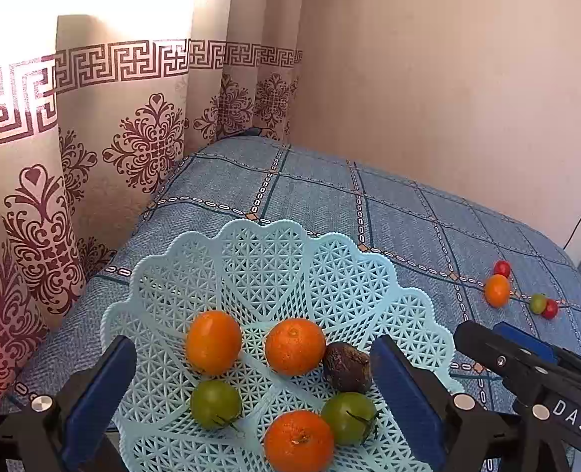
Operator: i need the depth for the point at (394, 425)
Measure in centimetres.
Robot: 15.9 cm.
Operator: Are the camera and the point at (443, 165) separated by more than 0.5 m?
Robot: Yes.
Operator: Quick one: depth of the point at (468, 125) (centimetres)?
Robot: 99.0 cm.
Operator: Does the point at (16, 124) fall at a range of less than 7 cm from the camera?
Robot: No.
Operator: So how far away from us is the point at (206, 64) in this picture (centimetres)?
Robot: 41.4 cm.
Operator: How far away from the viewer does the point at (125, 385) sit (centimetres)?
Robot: 8.7 cm.
